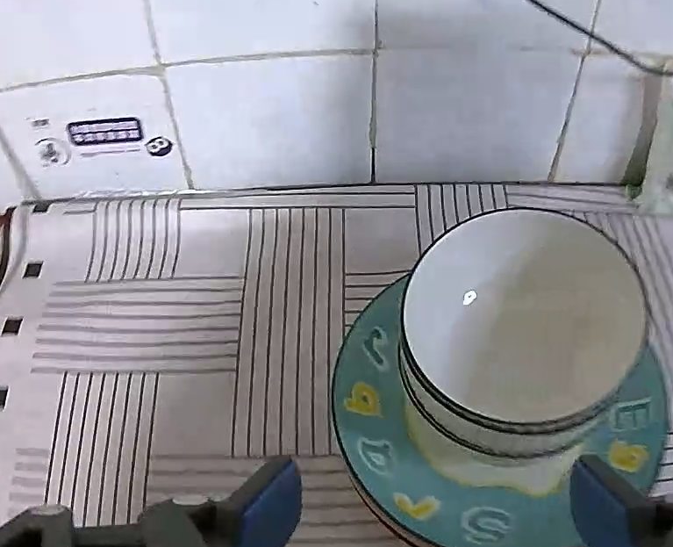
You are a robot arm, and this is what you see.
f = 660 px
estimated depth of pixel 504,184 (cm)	51.0
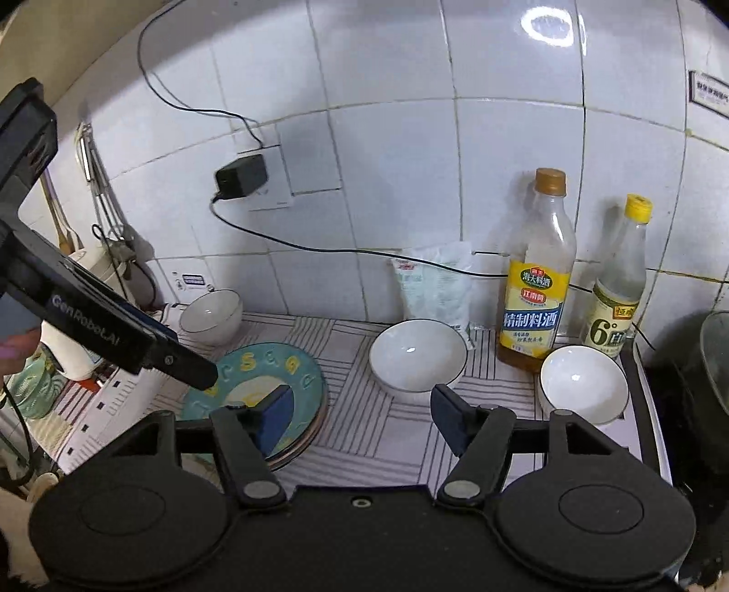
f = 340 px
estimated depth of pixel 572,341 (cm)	43.6
